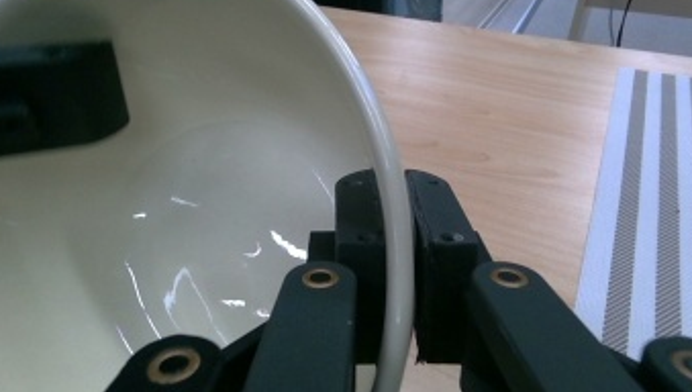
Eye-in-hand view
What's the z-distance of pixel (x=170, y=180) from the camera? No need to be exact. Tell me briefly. In this image, the depth of pixel (x=170, y=180) is roughly 0.14 m.
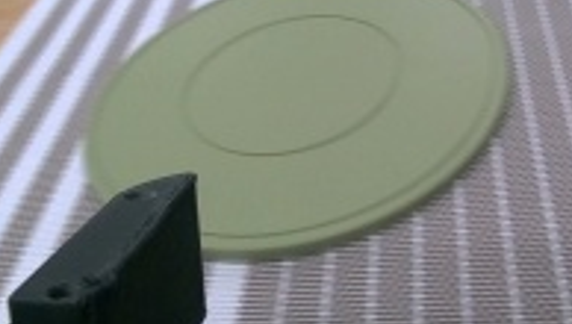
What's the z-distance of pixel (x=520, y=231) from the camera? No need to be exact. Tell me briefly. In this image, the depth of pixel (x=520, y=231) is roughly 0.18 m.
